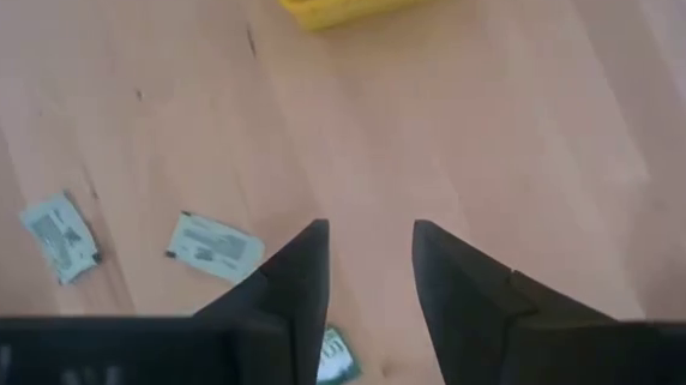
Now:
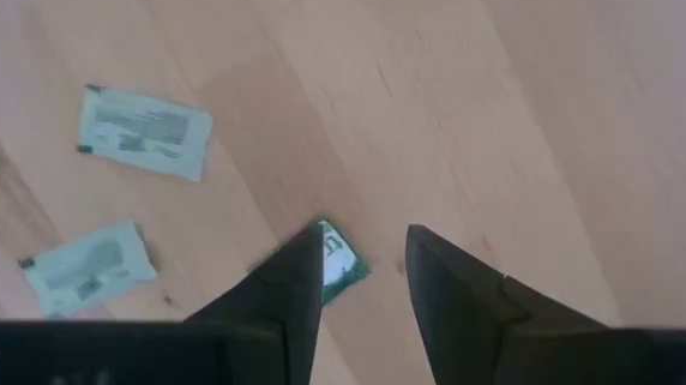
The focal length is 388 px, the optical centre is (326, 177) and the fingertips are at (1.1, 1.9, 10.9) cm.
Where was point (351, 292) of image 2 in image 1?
out of view
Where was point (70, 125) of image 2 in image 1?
[164, 236]
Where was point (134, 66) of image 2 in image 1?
[217, 202]
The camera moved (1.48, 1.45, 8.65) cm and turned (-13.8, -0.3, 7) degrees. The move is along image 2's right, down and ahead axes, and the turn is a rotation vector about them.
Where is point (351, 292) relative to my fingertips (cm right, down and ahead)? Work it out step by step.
In image 1: out of view, so can't triangulate
Estimated depth ≈ 19.8 cm
Right of the camera = (x − centre x) × depth / focal length = (351 − 326) × 19.8 / 388 = 1.3 cm
Down from the camera = (y − centre y) × depth / focal length = (292 − 177) × 19.8 / 388 = 5.9 cm
From the fingertips = (right, down, depth) − fingertips = (1.3, 5.9, 19.8) − (1.1, 1.9, 10.9) = (0.2, 4.0, 8.9) cm
Would closing now pinch that exact spot? no
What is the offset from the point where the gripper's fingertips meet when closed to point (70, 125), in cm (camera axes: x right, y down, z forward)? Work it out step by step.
In image 1: (164, 236)
Lens distortion: small
Without the rotation = (164, 236) rotated by (13.8, 0.3, -7) degrees = (171, 161)
Parallax in x = 171 − 70 = 101 px
Pixels from centre = 171 − 326 = -155 px
Depth = (focal length × move right − pixels from centre × move ahead) / parallax = (388 × 1.48 − (-155) × 8.65) / 101 = (574.24 − (-1340.75)) / 101 = 1914.99 / 101 = 19.0 cm
Right of the camera ≈ -12.8 cm
Down from the camera ≈ -2.6 cm
From the fingertips = (right, down, depth) − fingertips = (-12.8, -2.6, 19.0) − (1.1, 1.9, 10.9) = (-13.9, -4.5, 8.1) cm
Would closing now pinch that exact spot? no
